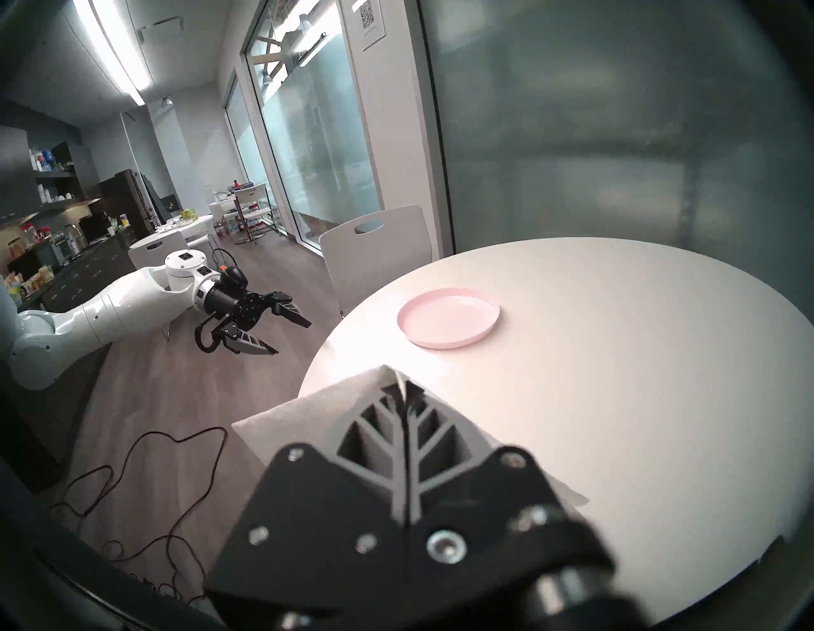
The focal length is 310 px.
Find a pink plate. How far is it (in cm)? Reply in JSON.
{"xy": [450, 316], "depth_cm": 57.8}
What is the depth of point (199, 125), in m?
4.894
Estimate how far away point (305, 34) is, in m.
1.881
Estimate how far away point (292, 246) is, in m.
4.317
